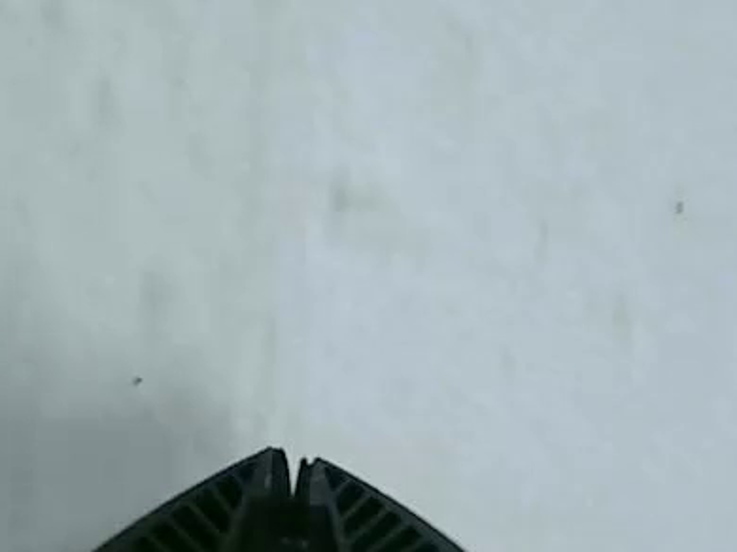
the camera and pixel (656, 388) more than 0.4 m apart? Nope
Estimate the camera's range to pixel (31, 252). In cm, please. Depth: 13.7 cm.
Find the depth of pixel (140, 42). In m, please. Roughly 0.148 m.
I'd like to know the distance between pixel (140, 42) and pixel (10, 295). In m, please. They're about 0.049 m apart.
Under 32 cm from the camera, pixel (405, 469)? Yep
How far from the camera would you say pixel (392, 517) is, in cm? Around 11.0 cm.
